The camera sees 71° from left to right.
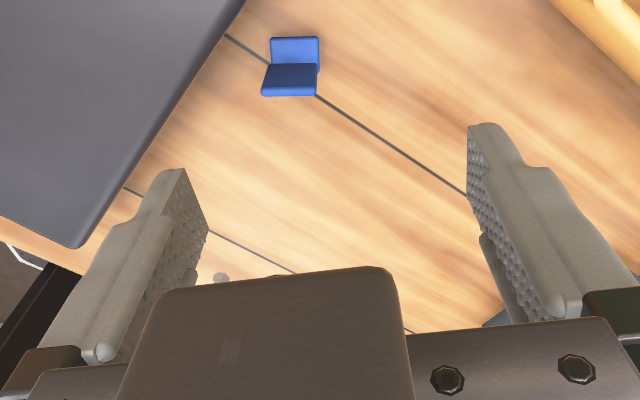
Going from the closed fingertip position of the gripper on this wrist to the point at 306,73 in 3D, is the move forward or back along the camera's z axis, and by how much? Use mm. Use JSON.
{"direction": "forward", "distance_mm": 79}

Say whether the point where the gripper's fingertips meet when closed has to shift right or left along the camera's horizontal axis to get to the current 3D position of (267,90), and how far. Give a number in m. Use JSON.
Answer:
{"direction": "left", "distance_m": 0.029}

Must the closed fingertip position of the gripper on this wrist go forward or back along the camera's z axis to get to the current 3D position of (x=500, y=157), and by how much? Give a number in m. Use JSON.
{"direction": "back", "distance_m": 0.032}

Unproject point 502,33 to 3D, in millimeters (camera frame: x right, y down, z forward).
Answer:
(106, -97, 263)

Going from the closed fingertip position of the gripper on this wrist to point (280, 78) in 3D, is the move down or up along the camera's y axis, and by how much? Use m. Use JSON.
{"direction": "up", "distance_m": 0.056}

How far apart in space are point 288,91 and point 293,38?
5.6 centimetres

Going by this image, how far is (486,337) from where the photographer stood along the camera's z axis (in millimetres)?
70

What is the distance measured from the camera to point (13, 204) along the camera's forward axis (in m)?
0.272

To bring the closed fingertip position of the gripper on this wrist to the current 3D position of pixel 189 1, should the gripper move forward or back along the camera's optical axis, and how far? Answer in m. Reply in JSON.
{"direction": "forward", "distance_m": 0.045}

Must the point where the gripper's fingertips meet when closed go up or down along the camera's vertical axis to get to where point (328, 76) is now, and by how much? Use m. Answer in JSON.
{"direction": "up", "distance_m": 0.070}

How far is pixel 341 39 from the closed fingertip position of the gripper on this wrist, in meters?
0.140

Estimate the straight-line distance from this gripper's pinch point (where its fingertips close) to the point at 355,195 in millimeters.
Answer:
175

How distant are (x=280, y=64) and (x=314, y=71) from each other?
0.074 feet

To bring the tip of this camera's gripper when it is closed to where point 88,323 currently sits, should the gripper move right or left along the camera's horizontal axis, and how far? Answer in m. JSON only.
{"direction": "left", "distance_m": 0.054}

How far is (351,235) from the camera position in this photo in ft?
1.161

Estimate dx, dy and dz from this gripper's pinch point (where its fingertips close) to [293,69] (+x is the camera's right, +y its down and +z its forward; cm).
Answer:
(-1.7, -6.4, 8.5)

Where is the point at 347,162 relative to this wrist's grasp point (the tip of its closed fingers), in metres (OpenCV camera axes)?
(0.017, -0.020, 0.157)

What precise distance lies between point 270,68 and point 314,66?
0.94 inches

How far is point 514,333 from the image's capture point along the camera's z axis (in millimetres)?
69

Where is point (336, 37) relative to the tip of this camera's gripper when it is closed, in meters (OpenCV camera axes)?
(0.007, -0.089, 0.107)
